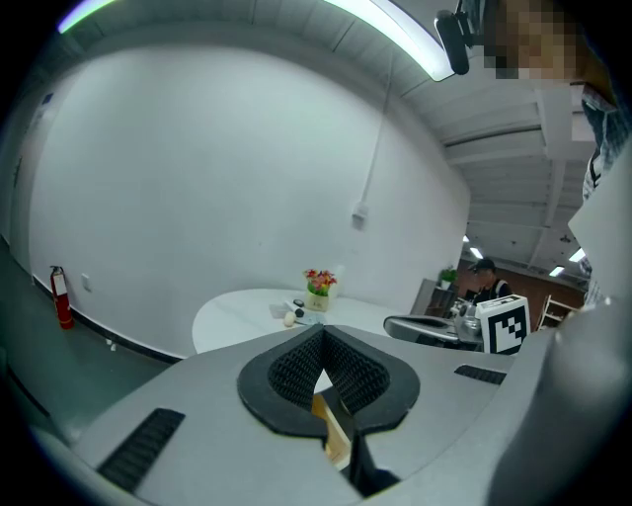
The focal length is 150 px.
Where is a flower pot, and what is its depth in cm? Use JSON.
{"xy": [317, 302], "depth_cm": 66.2}
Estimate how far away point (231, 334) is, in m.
0.356
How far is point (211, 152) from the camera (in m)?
0.566
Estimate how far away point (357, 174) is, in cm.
86.3
